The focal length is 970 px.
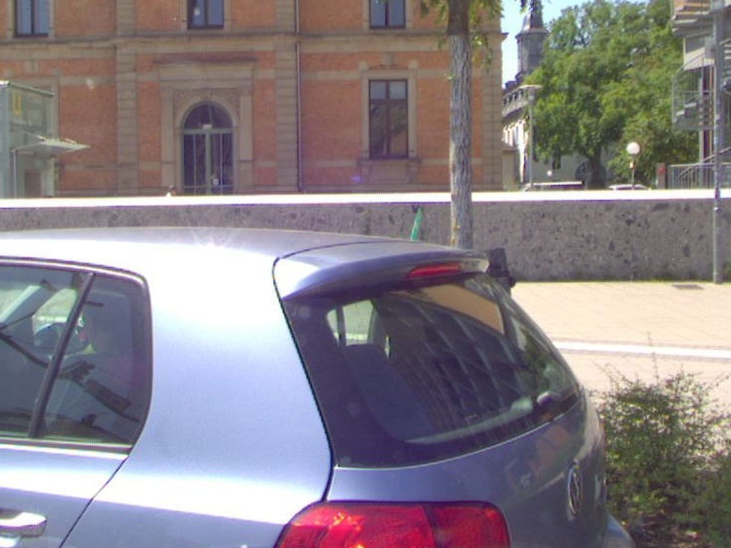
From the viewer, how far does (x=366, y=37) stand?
107ft

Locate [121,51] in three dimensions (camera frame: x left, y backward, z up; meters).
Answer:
(8.29, -31.81, 7.19)

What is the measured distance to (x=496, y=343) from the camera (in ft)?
9.46

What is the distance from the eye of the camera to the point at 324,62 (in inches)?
1297

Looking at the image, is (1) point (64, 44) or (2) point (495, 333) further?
(1) point (64, 44)

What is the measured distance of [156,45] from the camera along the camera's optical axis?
3184 centimetres

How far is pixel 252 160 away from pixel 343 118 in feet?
11.4

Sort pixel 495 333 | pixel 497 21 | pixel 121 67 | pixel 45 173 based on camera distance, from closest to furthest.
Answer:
1. pixel 495 333
2. pixel 497 21
3. pixel 45 173
4. pixel 121 67

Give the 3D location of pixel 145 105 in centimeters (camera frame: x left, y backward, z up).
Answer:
(748, -3200, 546)

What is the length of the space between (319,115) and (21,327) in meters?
29.4

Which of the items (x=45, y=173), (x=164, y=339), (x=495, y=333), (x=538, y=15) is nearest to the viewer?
(x=495, y=333)

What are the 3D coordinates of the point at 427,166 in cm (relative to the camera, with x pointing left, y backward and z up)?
(-203, -3336, 353)

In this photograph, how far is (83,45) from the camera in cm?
3232

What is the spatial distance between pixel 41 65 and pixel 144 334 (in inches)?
1263

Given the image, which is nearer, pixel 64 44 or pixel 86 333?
pixel 86 333

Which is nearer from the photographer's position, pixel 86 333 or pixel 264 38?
pixel 86 333

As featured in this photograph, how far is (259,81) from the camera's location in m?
32.1

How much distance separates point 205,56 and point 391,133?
6.82 metres

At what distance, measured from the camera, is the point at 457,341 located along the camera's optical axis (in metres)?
2.91

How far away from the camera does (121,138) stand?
32.0m

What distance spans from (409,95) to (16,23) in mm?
13848

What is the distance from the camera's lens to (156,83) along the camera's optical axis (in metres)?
32.0

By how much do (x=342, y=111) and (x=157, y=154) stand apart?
647 centimetres
